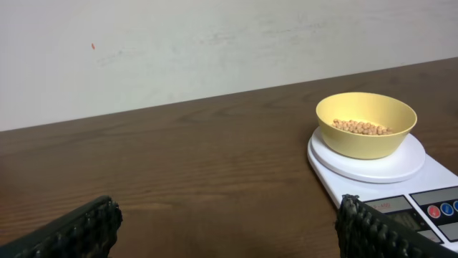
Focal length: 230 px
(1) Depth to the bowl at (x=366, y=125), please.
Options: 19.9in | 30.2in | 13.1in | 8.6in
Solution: 13.1in
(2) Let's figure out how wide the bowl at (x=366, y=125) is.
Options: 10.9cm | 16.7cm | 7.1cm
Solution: 10.9cm
